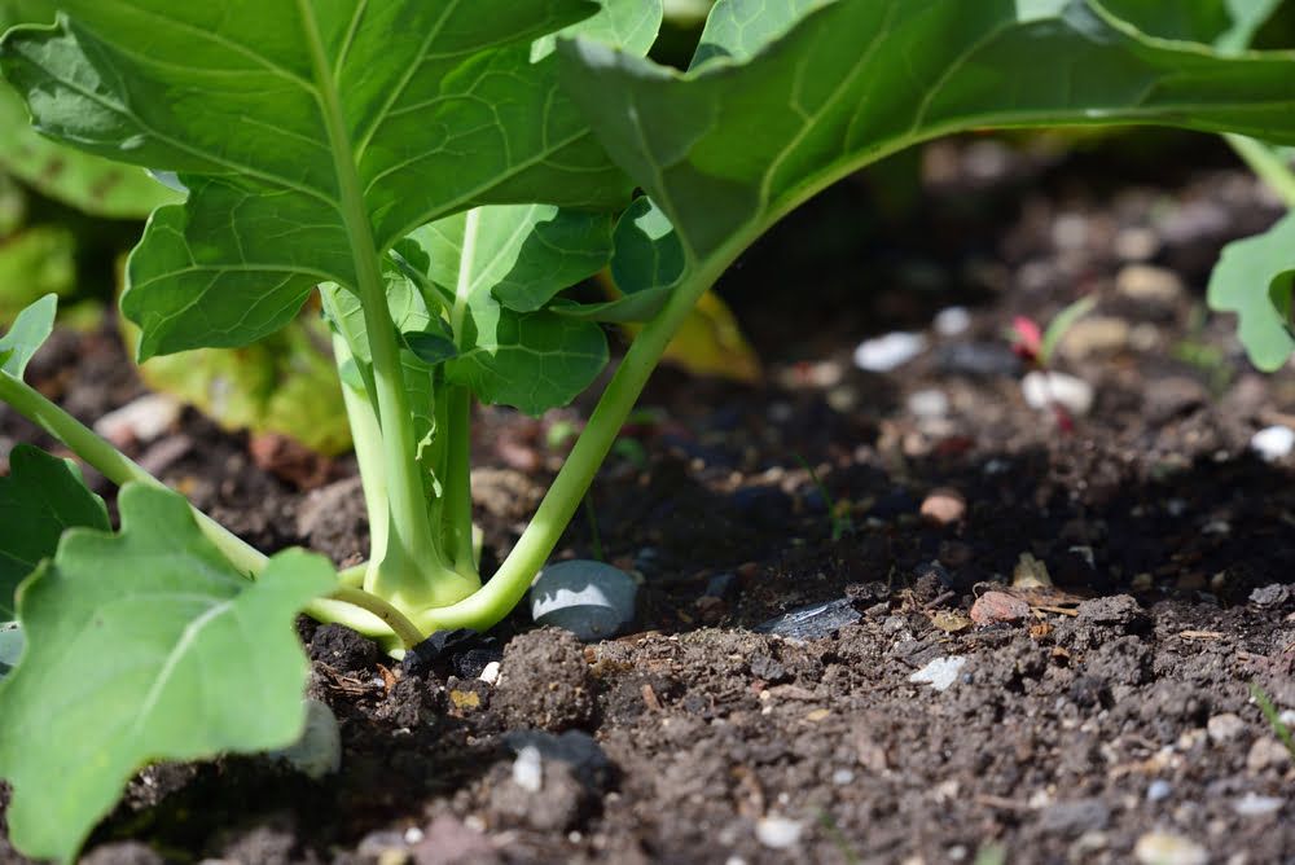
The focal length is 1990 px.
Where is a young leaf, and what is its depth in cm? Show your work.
Location: (527, 282)
Edges: (499, 207), (540, 412)
Size in pixels = √((540 - 499)² + (412 - 207)²) = 209 px
Real size ≈ 4.5 cm
Depth = focal length × real size / size in pixels = 1990 × 4.5 / 209 = 42.8 cm
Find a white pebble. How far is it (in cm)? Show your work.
Location: (139, 420)
Edges: (96, 431), (181, 407)
Size in pixels = √((181 - 96)² + (431 - 407)²) = 88 px
Real size ≈ 2.8 cm
Depth = focal length × real size / size in pixels = 1990 × 2.8 / 88 = 63.3 cm
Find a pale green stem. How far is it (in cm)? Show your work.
Location: (579, 460)
Edges: (466, 627), (734, 238)
Size in pixels = √((734 - 466)² + (627 - 238)²) = 472 px
Real size ≈ 10.0 cm
Depth = focal length × real size / size in pixels = 1990 × 10.0 / 472 = 42.2 cm
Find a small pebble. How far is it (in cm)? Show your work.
Location: (584, 598)
Edges: (531, 593), (635, 602)
Size in pixels = √((635 - 531)² + (602 - 593)²) = 104 px
Real size ≈ 2.3 cm
Depth = focal length × real size / size in pixels = 1990 × 2.3 / 104 = 44.0 cm
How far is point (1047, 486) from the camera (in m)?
0.52
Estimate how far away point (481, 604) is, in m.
0.42
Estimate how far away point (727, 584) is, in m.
0.47
